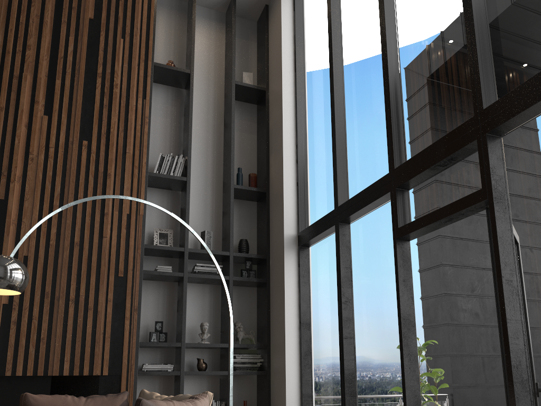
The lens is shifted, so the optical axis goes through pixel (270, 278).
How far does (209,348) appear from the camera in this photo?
5.07 metres

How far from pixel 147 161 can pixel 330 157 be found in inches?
78.1

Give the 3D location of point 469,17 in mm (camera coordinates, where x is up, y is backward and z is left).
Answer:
(1616, -2863, -1235)

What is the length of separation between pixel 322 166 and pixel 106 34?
2.74 metres

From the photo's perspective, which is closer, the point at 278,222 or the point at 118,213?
the point at 118,213

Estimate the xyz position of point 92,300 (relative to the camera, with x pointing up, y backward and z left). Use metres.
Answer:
(-0.21, -4.42, 1.70)

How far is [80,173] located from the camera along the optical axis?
4.61m

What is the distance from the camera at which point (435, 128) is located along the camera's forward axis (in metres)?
3.25

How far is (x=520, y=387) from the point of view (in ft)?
7.87

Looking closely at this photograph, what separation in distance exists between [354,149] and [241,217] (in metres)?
1.87

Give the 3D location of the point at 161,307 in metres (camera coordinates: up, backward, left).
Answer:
(-0.32, -5.14, 1.21)

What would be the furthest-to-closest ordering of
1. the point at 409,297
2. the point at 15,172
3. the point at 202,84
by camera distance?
1. the point at 202,84
2. the point at 15,172
3. the point at 409,297

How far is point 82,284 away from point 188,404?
2.28 meters

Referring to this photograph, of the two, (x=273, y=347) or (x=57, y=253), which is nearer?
(x=57, y=253)

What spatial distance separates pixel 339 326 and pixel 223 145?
9.70ft

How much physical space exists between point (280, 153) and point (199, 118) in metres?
1.24

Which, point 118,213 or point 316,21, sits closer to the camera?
point 118,213

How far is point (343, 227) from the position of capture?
4.25 metres

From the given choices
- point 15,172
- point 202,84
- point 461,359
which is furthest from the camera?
point 461,359

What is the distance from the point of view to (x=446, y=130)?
3141mm

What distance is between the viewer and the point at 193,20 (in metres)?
5.60

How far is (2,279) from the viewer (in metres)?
2.63

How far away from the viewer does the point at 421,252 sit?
273 inches
